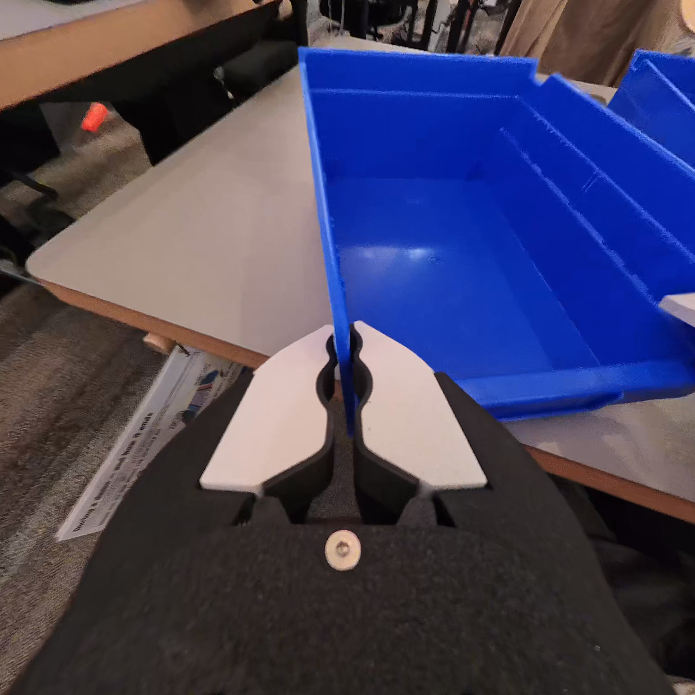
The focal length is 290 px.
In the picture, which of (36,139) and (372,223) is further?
(36,139)

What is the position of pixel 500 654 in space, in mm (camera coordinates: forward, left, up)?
(39, -20, -41)

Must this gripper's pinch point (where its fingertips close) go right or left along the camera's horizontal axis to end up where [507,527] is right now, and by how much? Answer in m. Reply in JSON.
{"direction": "right", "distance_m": 0.032}

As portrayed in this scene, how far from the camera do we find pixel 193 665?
1.49 inches

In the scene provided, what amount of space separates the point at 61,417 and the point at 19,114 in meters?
0.870

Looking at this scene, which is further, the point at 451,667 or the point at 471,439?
the point at 471,439

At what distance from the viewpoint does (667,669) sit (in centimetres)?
23.0

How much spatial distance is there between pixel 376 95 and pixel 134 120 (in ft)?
2.699

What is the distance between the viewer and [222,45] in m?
0.423

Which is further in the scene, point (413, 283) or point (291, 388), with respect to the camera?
point (413, 283)

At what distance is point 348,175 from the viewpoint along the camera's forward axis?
1.027 feet

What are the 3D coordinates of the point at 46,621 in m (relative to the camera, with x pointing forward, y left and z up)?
(0.650, 0.670, -0.610)

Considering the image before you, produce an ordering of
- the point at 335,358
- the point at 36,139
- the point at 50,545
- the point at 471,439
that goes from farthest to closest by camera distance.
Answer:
the point at 50,545 → the point at 36,139 → the point at 335,358 → the point at 471,439

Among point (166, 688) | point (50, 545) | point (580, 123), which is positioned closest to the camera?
point (166, 688)

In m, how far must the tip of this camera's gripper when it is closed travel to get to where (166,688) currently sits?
0.121

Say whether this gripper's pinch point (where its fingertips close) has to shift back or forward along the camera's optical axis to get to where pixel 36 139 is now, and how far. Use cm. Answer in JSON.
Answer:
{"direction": "forward", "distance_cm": 21.2}

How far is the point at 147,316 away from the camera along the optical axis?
0.700 ft

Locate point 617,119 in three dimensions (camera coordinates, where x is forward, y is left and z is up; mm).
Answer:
(193, -179, 151)

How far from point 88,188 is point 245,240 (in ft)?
6.061

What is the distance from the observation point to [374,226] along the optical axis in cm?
27.8

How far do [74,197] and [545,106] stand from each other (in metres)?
1.968

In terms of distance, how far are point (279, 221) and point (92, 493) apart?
370 mm

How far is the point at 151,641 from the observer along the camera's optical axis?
40 mm

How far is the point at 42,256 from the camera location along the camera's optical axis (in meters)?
0.236

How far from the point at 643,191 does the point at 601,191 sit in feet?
0.087

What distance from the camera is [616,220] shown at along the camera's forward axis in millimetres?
195

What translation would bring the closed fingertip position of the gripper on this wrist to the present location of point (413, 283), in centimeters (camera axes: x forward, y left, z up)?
(10.0, -5.6, 4.3)
